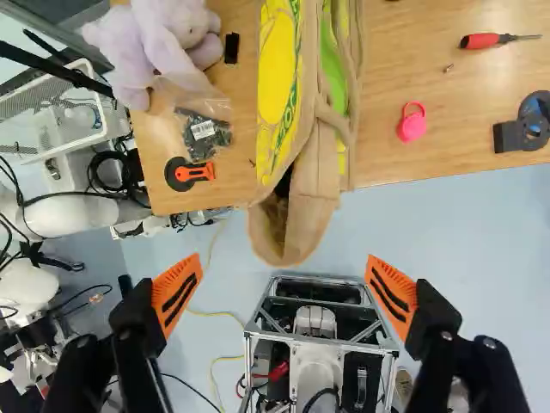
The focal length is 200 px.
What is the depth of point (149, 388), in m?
0.08
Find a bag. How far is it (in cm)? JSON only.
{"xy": [310, 64], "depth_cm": 21.0}
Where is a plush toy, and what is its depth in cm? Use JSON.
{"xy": [168, 36], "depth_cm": 37.1}
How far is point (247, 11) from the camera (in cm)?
47.2
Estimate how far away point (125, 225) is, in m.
0.83
